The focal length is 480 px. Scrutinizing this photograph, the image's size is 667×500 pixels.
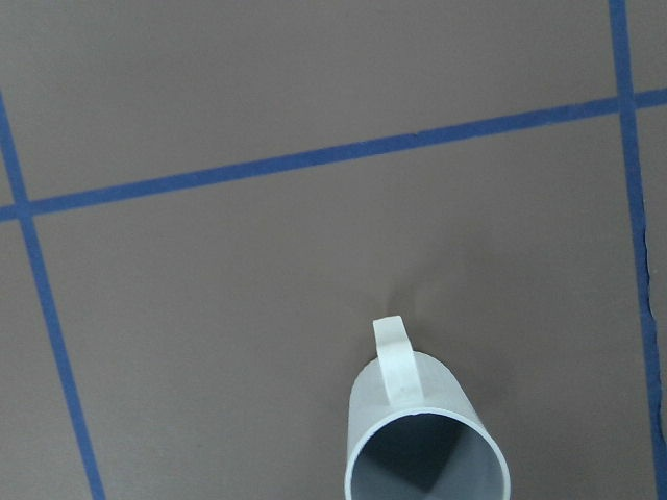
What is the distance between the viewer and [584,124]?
30.6 cm

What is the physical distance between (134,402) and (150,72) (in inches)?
8.88

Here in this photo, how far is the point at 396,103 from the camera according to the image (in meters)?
0.31

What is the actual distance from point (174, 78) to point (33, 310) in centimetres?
18.8

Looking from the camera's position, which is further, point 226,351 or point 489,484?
point 226,351

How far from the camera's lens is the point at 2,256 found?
1.090 feet

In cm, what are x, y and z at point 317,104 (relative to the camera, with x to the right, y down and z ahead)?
(-1.1, -9.5, 31.1)

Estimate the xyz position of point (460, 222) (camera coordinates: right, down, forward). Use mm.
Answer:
(82, -20, 317)

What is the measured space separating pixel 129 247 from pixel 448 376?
8.88 inches

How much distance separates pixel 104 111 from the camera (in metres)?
0.32

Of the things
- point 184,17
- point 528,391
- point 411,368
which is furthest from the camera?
point 528,391

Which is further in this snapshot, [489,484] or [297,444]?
[297,444]

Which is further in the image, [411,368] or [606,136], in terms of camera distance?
[606,136]

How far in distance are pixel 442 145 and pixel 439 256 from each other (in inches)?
2.85

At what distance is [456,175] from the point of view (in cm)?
31.3

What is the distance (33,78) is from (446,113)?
26.9cm

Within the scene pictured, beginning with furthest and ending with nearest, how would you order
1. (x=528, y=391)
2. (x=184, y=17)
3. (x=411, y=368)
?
(x=528, y=391) → (x=184, y=17) → (x=411, y=368)

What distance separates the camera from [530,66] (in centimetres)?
30.2

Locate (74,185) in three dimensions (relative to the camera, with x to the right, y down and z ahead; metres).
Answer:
(-0.173, -0.045, 0.324)

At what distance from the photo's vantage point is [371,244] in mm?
321

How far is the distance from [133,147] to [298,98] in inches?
4.45

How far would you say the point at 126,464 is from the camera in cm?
34.9

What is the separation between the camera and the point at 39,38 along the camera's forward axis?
31.1 centimetres
